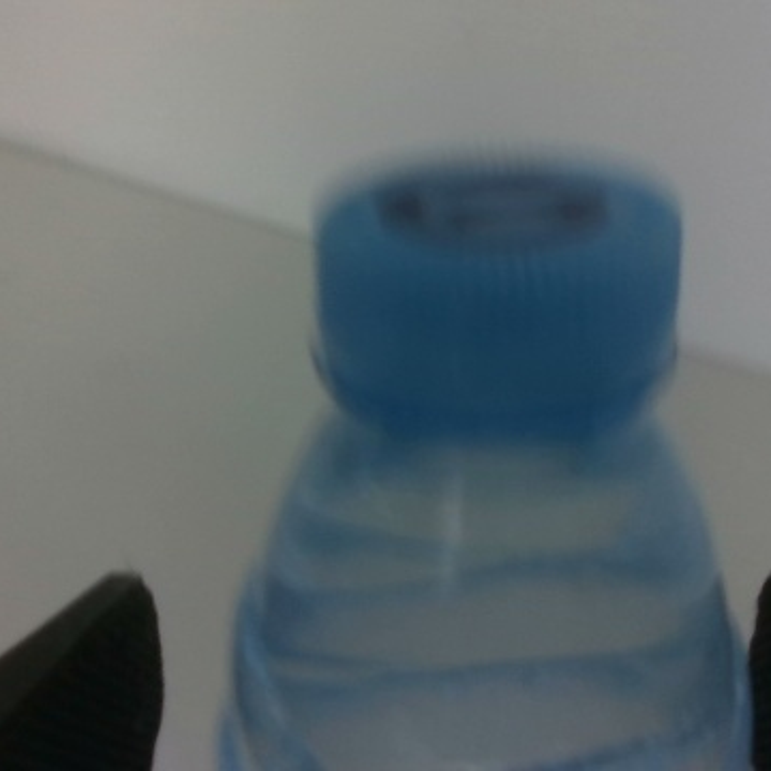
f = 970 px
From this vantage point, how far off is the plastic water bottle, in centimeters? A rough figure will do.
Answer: 29 cm
